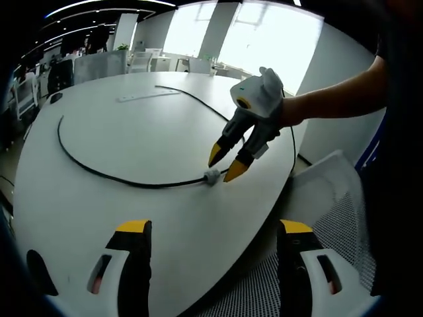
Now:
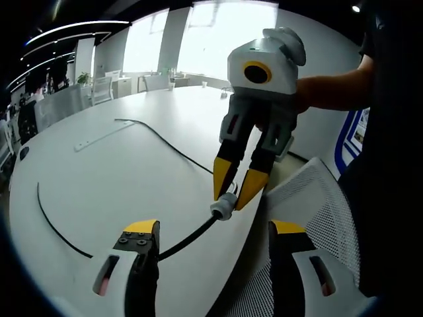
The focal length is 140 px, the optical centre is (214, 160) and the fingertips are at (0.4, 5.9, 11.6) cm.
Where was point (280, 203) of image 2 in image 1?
[305, 185]
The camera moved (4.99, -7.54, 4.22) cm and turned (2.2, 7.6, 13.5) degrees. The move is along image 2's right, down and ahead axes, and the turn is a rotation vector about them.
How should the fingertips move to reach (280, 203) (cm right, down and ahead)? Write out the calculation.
In image 1: (305, 185)
Lens distortion: too large to triangulate
Depth ~ 29.1 cm
Right of the camera ~ 15.6 cm
Down from the camera ~ 10.1 cm
From the fingertips = (right, down, depth) - fingertips = (15.6, 10.1, 29.1) - (0.4, 5.9, 11.6) = (15.2, 4.2, 17.5) cm
Between the fingers? no
